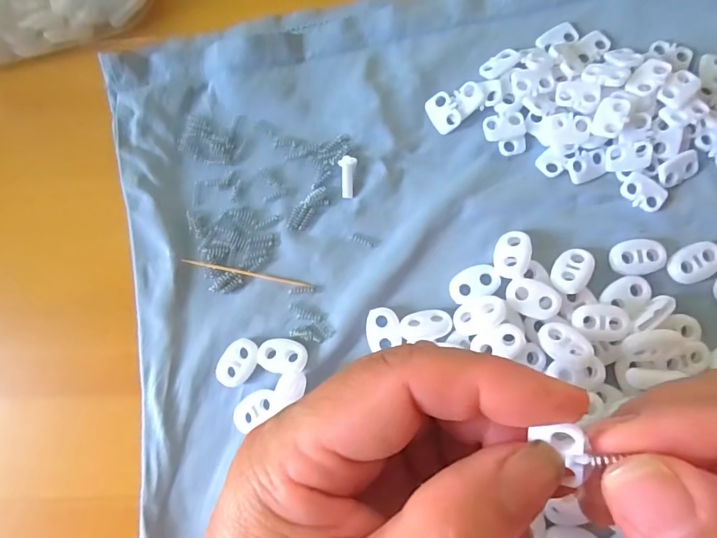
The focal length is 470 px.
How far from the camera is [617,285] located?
20.0 centimetres

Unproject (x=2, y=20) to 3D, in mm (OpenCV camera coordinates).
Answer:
(-172, -120, 227)

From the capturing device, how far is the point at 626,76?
0.203m

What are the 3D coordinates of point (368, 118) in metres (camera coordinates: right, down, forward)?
(0.004, -0.071, 0.221)

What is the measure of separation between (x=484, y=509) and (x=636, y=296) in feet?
0.459

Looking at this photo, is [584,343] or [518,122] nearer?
[584,343]

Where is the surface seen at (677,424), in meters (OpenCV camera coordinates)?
(0.068, 0.033, 0.100)

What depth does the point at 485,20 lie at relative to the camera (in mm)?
225

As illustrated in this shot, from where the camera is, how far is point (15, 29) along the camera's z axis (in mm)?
231

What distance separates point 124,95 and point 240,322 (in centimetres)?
12.9

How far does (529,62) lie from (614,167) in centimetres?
6.1

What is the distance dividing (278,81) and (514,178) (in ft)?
0.401

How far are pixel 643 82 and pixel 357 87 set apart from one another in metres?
0.126

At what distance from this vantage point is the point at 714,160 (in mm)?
206

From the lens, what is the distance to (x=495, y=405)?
0.104 m

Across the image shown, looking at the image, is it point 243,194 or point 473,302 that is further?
point 243,194

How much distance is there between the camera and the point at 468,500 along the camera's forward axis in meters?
0.101

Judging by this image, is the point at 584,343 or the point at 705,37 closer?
the point at 584,343

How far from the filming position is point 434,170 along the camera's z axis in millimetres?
220

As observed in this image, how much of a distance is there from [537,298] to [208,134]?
0.171 metres

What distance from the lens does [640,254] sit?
200 millimetres
